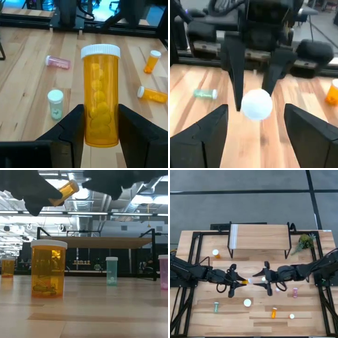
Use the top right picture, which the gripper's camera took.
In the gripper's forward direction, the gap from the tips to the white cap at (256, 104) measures 1.3 cm.
